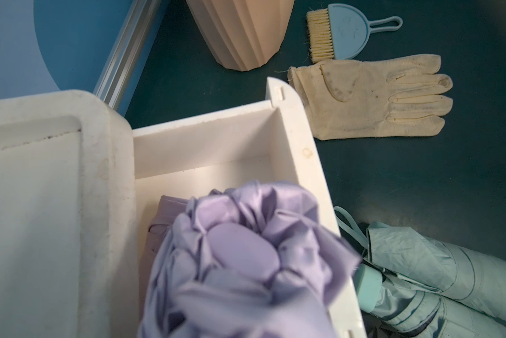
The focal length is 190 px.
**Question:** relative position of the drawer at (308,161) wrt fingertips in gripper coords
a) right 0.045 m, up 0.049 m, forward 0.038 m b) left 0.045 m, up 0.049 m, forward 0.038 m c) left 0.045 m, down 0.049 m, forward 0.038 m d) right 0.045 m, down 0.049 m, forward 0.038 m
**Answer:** a)

